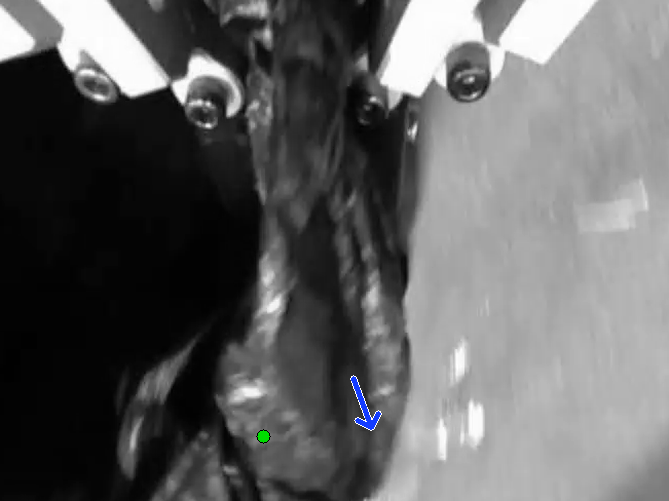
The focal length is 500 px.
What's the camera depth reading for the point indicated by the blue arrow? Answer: 130 millimeters
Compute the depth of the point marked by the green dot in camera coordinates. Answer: 122 millimeters
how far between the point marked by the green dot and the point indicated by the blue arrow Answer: 28 millimeters
